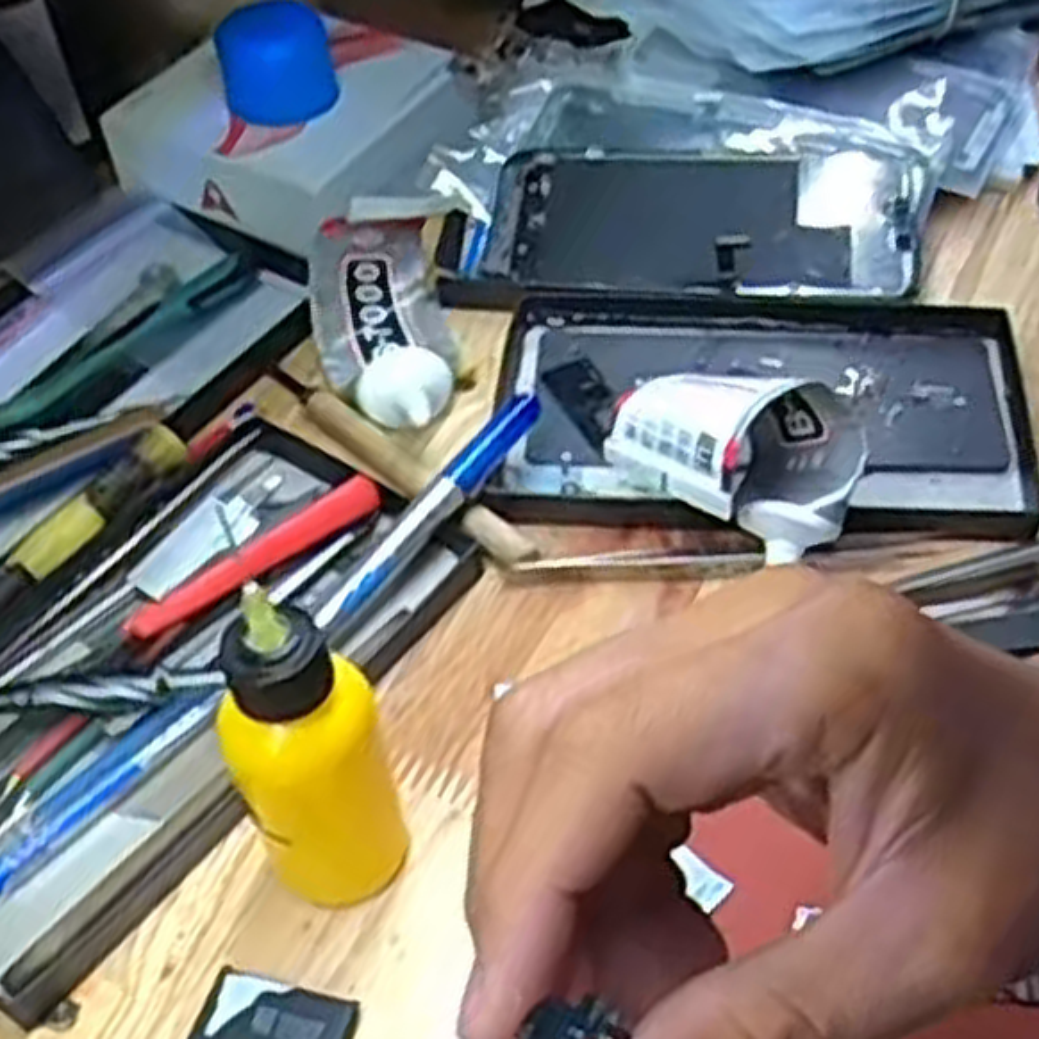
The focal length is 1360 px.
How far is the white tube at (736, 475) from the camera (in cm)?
41.1
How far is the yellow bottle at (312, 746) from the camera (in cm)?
31.6
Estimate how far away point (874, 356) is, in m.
0.452
